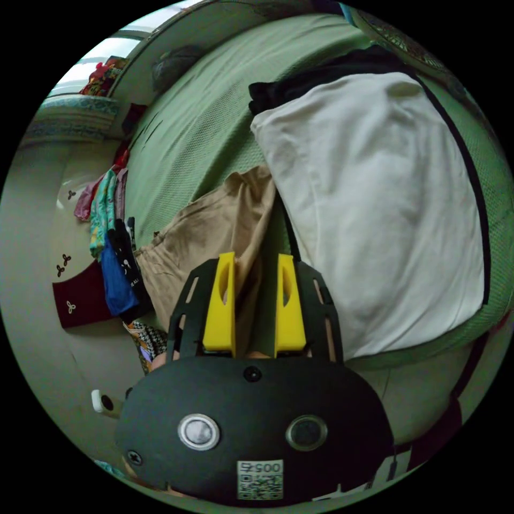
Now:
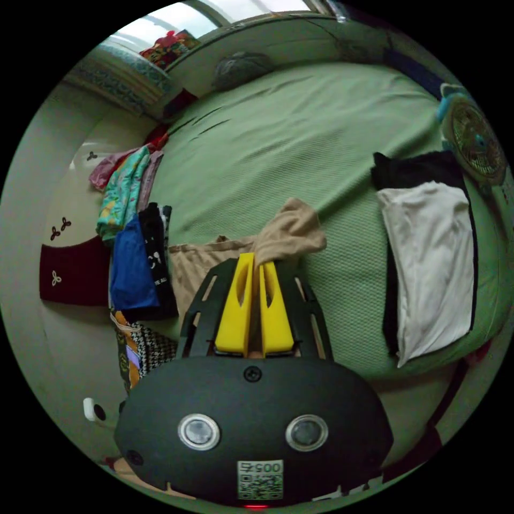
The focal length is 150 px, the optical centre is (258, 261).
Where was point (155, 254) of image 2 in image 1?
[125, 261]
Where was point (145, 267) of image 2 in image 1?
[121, 275]
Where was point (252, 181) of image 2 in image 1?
[169, 173]
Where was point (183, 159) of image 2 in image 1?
[137, 170]
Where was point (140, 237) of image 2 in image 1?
[111, 251]
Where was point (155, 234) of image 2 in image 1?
[122, 245]
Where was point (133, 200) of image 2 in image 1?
[111, 220]
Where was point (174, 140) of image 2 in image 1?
[133, 154]
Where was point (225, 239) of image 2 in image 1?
[157, 233]
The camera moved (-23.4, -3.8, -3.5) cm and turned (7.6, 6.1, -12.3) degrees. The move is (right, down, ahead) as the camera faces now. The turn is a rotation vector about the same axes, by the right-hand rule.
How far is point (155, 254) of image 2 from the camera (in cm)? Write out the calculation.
In image 1: (125, 261)
Lens distortion: too large to triangulate
Depth by eye ≈ 45.4 cm
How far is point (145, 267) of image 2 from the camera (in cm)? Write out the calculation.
In image 1: (121, 275)
Lens distortion: too large to triangulate
Depth by eye ≈ 44.7 cm
